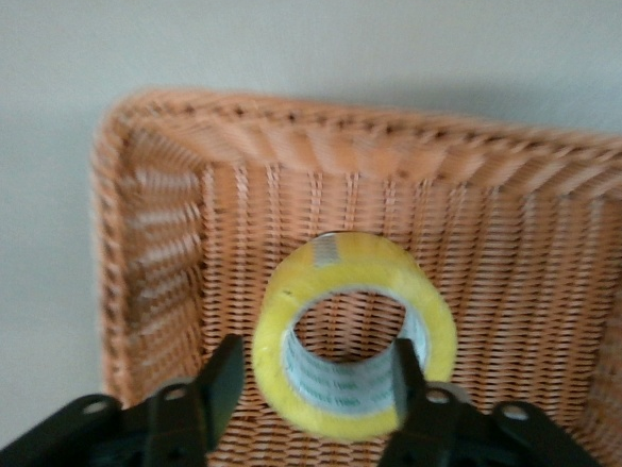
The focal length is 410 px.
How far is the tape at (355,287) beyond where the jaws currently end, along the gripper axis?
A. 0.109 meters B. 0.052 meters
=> B
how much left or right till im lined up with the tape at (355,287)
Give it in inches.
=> right 0.7 inches
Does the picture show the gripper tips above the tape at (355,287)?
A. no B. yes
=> A
